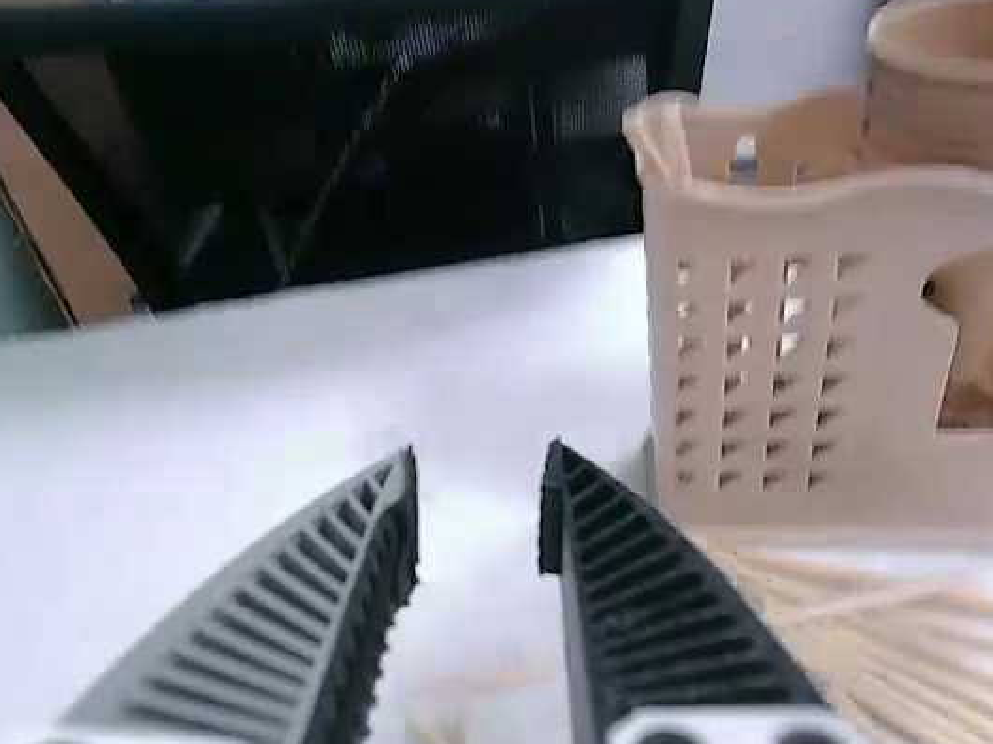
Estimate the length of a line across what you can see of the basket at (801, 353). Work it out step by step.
Actual span ~ 15.7 cm
Edges: (846, 93), (846, 539)
Span in pixels = 539 - 93 = 446 px
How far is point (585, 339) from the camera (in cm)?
43.4
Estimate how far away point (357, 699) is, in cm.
9.4
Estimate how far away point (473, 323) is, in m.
0.460
